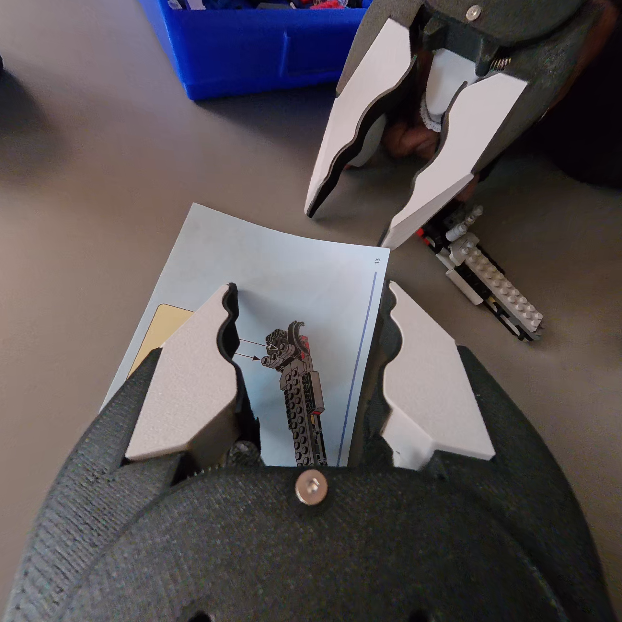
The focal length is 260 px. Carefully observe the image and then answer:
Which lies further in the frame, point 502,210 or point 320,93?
point 502,210

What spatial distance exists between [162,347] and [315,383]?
87 millimetres

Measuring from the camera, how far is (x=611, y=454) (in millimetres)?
198

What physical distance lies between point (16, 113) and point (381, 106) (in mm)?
204

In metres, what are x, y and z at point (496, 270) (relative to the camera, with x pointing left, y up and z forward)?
(-0.135, 0.030, 0.190)

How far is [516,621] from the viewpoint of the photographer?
36 mm

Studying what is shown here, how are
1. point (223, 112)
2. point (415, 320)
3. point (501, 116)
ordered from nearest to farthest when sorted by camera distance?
point (415, 320) → point (501, 116) → point (223, 112)

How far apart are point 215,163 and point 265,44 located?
0.232 feet

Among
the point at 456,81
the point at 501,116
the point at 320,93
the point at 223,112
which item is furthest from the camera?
the point at 320,93

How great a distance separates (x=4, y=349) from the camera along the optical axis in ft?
0.390

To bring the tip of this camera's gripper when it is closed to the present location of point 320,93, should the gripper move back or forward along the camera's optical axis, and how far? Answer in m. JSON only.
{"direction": "forward", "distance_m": 0.060}

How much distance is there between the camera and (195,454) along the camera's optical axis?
62 millimetres

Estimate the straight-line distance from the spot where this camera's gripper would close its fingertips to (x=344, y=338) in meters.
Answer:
0.040

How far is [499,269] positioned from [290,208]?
0.160 m

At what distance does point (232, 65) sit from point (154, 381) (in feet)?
0.589

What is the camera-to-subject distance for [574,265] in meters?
0.243

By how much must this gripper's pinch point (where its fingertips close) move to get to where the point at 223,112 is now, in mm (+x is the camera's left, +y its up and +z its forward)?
(62, 123, 31)

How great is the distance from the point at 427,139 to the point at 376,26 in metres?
0.073

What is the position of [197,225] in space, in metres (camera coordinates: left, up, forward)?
(0.068, 0.051, 0.157)

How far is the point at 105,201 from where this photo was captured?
0.147 meters

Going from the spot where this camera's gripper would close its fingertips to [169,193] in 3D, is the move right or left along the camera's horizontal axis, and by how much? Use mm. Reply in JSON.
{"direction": "left", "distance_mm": 86}

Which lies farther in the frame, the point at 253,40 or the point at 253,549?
the point at 253,40

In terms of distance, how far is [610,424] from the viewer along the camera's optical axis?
20.5 centimetres

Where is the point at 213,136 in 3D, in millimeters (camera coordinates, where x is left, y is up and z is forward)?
(66, 118, 176)

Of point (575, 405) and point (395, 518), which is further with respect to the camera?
point (575, 405)

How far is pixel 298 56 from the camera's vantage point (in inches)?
6.44

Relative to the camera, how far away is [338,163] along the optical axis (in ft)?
0.514
